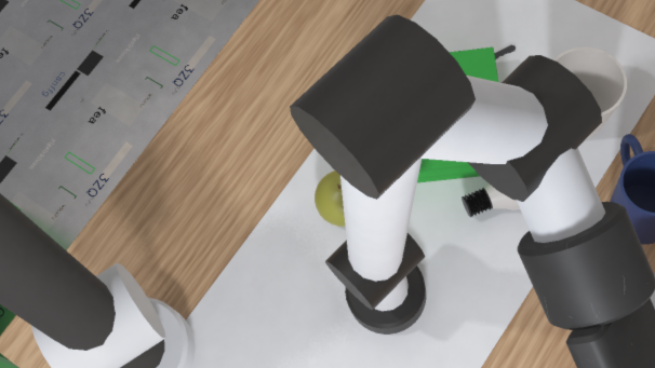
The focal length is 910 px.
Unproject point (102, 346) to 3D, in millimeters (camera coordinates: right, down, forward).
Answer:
(-207, 150, 840)

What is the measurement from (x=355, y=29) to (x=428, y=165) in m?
0.231

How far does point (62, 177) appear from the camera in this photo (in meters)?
2.034

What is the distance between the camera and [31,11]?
2.219 metres

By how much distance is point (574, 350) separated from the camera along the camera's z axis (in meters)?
0.570

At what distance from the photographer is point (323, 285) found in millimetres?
1003

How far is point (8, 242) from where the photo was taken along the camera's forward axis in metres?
0.675

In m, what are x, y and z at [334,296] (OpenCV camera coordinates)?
(0.008, 0.123, 0.996)

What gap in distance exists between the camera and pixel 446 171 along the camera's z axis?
100.2 cm

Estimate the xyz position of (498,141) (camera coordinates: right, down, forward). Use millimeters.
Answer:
(97, -24, 514)

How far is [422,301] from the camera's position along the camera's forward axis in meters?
0.948

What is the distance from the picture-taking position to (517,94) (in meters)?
0.535

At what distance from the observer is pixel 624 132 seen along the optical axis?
1.017 meters

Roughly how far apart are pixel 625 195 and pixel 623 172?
0.084 ft
